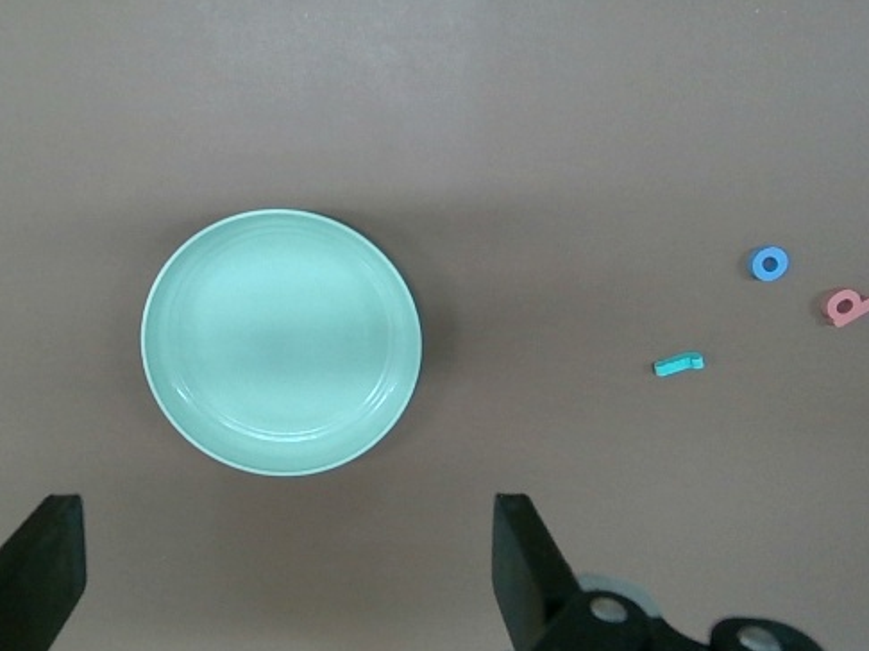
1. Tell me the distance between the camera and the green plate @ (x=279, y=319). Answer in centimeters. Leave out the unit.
50.9
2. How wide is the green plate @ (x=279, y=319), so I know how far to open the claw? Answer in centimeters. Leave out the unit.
19.8
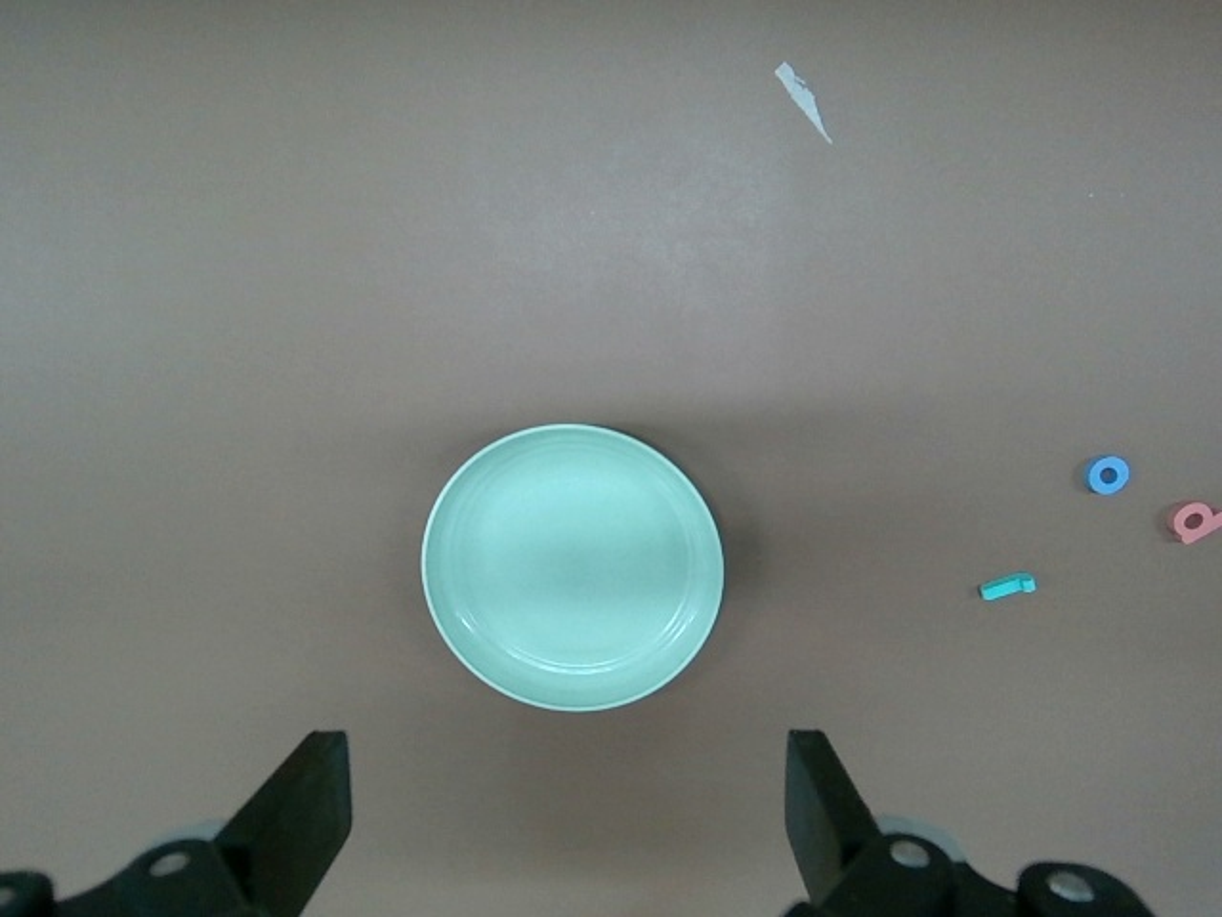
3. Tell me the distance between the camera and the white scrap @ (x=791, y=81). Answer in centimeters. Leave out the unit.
44.1
